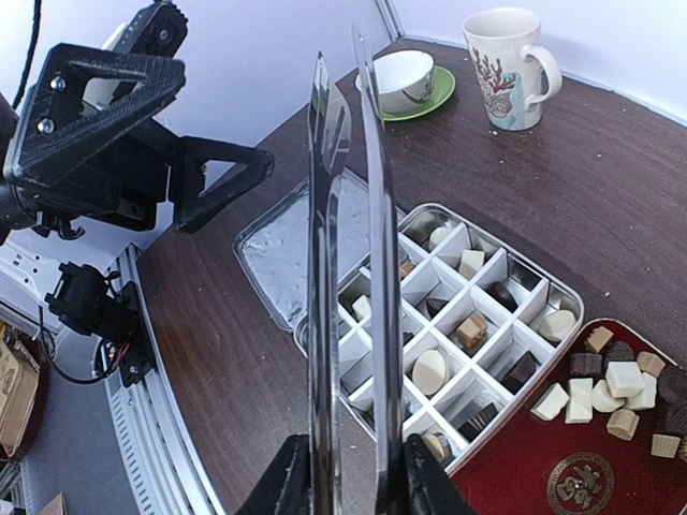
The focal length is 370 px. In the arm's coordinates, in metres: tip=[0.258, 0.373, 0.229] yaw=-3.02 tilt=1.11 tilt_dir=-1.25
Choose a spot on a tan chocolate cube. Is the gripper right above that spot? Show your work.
Tan chocolate cube: at (624, 421)
Where the gripper would land: (354, 449)
Gap right in the picture ≈ 0.138 m
Gap up in the picture ≈ 0.008 m
Picture right, in the arm's axes = (cos(yaw), sin(yaw)) = (cos(-3.02), sin(-3.02)) = (-0.993, -0.121)
Picture up, in the arm's axes = (-sin(yaw), cos(yaw)) = (0.121, -0.993)
Move = gap right × picture right + gap up × picture up = 0.138 × (-0.993, -0.121) + 0.008 × (0.121, -0.993) = (-0.136, -0.025) m
Target = tip + move = (0.258, 0.373) + (-0.136, -0.025) = (0.122, 0.348) m
Length of the move = √((-0.136)² + (-0.025)²) = 0.138 m
Lined up (within 0.02 m)? 0.138 ≥ 0.02, so no
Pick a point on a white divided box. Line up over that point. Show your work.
White divided box: at (476, 372)
Where the gripper would land: (354, 449)
Gap right in the picture ≈ 0.031 m
Gap up in the picture ≈ 0.069 m
Picture right, in the arm's axes = (cos(yaw), sin(yaw)) = (cos(-3.02), sin(-3.02)) = (-0.993, -0.121)
Picture up, in the arm's axes = (-sin(yaw), cos(yaw)) = (0.121, -0.993)
Move = gap right × picture right + gap up × picture up = 0.031 × (-0.993, -0.121) + 0.069 × (0.121, -0.993) = (-0.022, -0.072) m
Target = tip + move = (0.258, 0.373) + (-0.022, -0.072) = (0.236, 0.301) m
Length of the move = √((-0.022)² + (-0.072)²) = 0.075 m
Lined up before the move (within 0.02 m)? 0.075 ≥ 0.02, so no
